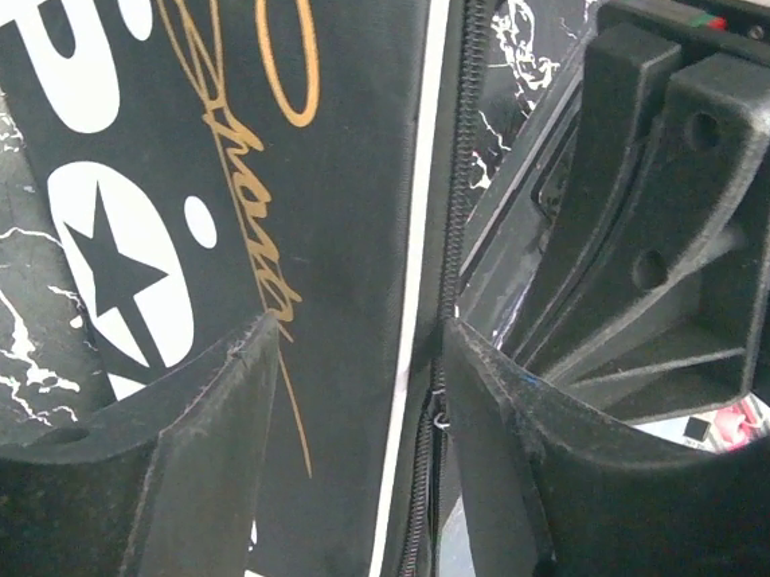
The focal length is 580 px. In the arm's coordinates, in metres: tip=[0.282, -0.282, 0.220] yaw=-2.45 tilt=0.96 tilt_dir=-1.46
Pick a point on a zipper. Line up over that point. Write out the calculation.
Zipper: at (429, 459)
Going straight down, the gripper lands at: (350, 327)
Offset right in the image ≈ 0.025 m
Offset up in the image ≈ -0.042 m
Image right, in the arm's axes = (cos(yaw), sin(yaw)) = (cos(-2.45), sin(-2.45)) = (-0.770, -0.638)
Image up, in the arm's axes = (-sin(yaw), cos(yaw)) = (0.638, -0.770)
Move = offset right · image right + offset up · image up = 0.025 · (-0.770, -0.638) + (-0.042) · (0.638, -0.770) = (-0.046, 0.016) m
Goal = tip + move = (0.282, -0.282) + (-0.046, 0.016) = (0.236, -0.266) m
Length of the move = √((-0.046)² + 0.016²) = 0.049 m
Lined up before moving (within 0.02 m)? 0.049 ≥ 0.02, so no
